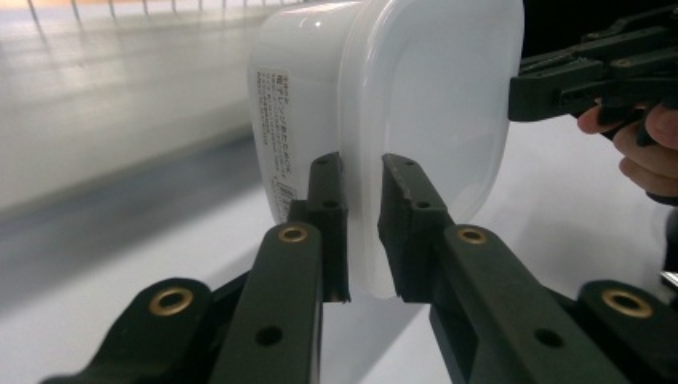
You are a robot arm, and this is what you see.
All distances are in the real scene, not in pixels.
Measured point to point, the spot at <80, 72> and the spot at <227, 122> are 0.099 m apart.
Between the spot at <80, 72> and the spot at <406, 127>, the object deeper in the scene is the spot at <80, 72>.
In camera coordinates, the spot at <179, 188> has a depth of 0.212 m.
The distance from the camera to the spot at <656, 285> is 0.298 m.
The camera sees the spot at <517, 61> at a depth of 0.164 m.
